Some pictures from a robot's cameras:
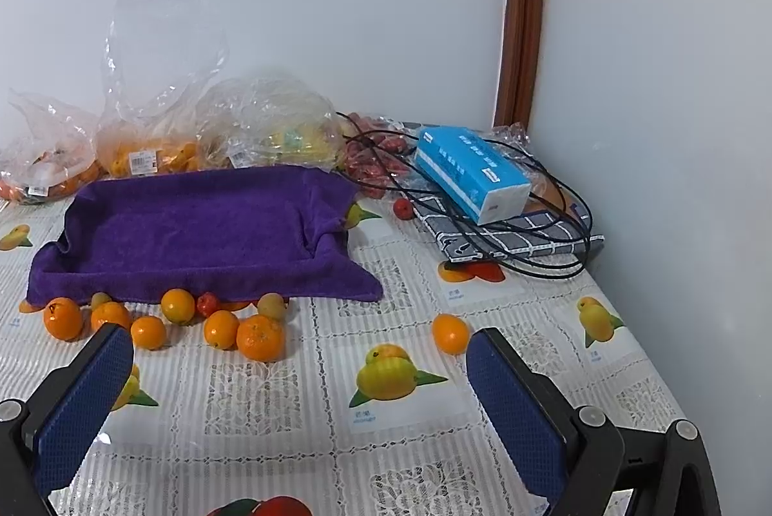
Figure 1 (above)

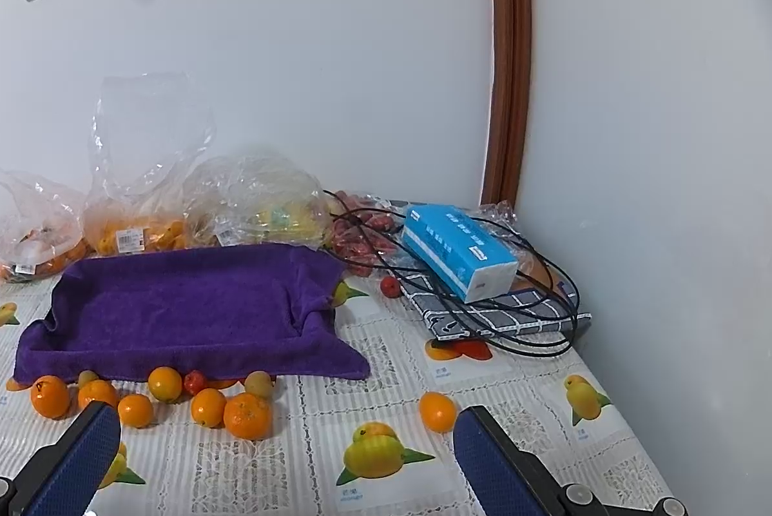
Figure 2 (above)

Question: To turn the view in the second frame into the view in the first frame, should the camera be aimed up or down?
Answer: Down.

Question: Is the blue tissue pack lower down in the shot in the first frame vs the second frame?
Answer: No.

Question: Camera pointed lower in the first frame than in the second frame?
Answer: Yes.

